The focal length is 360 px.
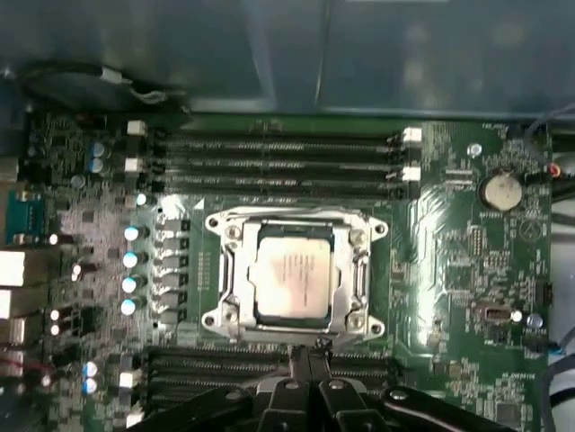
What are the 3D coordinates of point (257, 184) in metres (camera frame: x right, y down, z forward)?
(-0.017, -0.021, 0.205)

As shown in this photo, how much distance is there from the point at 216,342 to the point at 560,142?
23.9cm

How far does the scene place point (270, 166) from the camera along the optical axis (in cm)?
20.5

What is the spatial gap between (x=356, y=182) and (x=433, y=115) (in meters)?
0.06

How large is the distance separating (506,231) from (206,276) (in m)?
0.17

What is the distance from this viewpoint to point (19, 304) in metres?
0.19

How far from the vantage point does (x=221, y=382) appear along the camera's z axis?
20.2cm

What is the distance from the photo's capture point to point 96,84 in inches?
6.79

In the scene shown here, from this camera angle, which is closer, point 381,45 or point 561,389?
point 381,45

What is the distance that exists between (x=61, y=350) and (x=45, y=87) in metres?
0.14

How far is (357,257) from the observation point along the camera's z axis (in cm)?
19.6

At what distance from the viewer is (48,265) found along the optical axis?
202 millimetres

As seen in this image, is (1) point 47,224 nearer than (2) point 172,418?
No

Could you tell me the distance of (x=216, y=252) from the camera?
20.6 cm

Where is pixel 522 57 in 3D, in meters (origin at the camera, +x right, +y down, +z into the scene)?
(0.090, -0.062, 0.134)

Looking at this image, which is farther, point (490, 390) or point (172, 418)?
point (490, 390)

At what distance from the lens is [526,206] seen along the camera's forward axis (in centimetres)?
20.0

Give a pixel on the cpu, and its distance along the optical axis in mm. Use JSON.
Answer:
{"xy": [292, 275], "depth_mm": 196}

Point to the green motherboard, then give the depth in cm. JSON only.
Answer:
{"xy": [467, 270], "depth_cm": 20.1}
